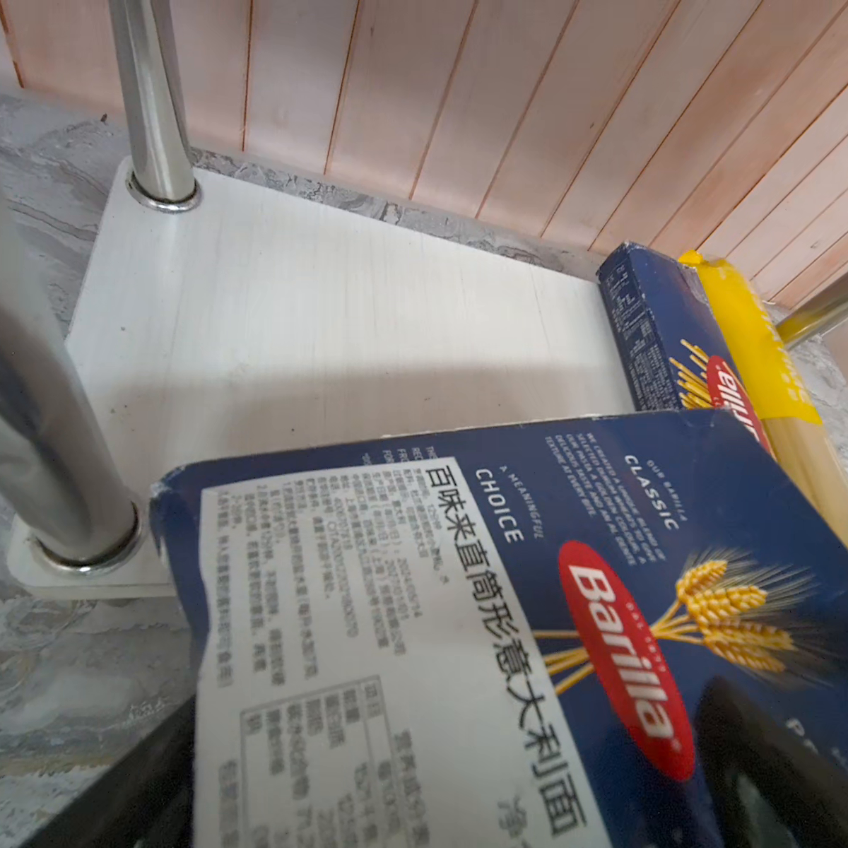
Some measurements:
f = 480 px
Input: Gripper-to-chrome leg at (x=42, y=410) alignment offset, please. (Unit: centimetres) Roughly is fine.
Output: 8 centimeters left and 5 centimeters up to line up with the chrome leg at (x=42, y=410).
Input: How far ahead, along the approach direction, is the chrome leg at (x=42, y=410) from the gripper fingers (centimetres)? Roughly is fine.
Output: About 2 centimeters.
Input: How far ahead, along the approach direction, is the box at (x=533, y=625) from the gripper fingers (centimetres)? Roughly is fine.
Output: About 1 centimeter along the axis.
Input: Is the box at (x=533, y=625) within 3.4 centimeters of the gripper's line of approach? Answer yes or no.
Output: Yes
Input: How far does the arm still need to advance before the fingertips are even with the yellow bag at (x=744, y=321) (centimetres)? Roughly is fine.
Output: Looks like 28 centimeters.
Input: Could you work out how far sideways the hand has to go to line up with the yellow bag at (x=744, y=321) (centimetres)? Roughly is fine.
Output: Best guess: 21 centimeters right.
